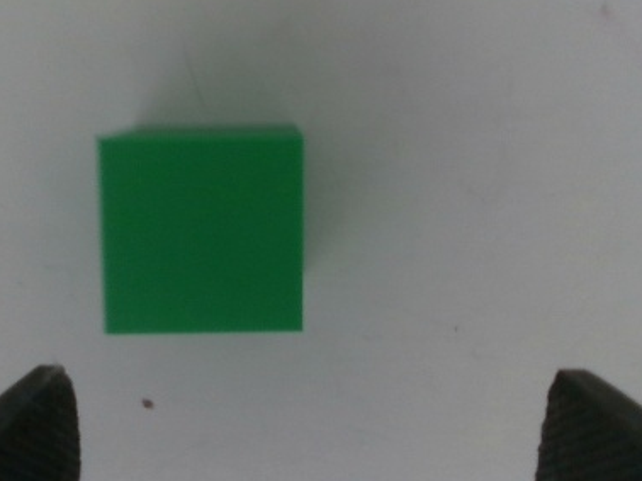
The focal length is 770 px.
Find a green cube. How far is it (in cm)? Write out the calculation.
Position in the image: (202, 232)
Edges: (100, 231), (304, 228)
Apparent size = sqrt((304 - 100)**2 + (231 - 228)**2) = 204 px
Physical size ~ 5.2 cm
Depth = focal length * physical size / apparent size = 770 * 5.2 / 204 = 19.6 cm
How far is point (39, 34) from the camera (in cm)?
22.8
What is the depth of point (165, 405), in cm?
25.1
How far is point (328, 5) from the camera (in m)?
0.230
